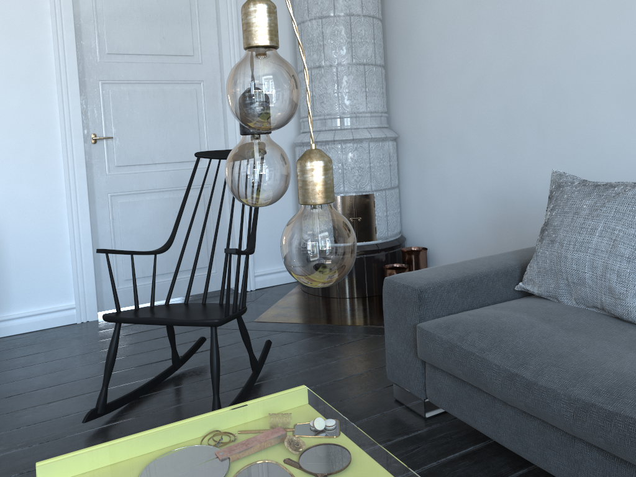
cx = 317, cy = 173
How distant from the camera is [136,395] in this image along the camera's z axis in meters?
2.25

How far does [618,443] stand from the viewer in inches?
48.6

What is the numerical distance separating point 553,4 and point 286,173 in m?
2.52

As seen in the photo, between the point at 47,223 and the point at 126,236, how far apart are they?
0.48 meters

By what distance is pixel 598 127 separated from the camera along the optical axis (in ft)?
8.22

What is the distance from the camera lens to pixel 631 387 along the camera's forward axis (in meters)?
1.30

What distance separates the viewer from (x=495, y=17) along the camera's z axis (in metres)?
2.99

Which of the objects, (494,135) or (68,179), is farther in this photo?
(68,179)

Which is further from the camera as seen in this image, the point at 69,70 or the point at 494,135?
the point at 69,70

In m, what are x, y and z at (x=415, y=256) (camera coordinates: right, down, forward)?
(0.63, 0.53, 3.51)

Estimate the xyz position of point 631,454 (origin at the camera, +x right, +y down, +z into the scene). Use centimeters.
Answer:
(70, 63, 121)

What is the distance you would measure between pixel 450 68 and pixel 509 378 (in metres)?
2.19

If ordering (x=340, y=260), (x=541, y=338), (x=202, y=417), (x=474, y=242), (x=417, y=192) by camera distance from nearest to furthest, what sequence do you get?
1. (x=340, y=260)
2. (x=541, y=338)
3. (x=474, y=242)
4. (x=417, y=192)
5. (x=202, y=417)

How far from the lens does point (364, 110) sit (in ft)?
11.7

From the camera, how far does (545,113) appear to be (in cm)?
275

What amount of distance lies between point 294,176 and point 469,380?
8.35 ft

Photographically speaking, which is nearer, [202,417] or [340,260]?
[340,260]

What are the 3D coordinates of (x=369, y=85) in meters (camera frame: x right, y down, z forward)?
(0.34, -0.58, 3.59)

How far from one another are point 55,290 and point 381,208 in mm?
2079

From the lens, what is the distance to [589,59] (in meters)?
2.52

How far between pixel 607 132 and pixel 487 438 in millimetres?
1456

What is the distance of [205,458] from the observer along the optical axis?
9380 mm

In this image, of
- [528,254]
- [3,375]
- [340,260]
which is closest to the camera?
[340,260]
